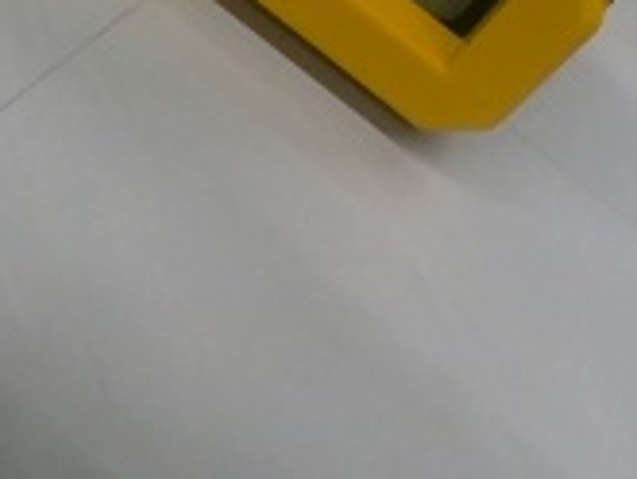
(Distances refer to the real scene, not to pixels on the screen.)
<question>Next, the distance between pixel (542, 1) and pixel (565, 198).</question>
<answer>7.5cm</answer>
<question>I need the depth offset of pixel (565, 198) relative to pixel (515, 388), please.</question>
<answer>5.1cm</answer>
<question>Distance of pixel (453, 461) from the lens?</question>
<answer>15.7cm</answer>
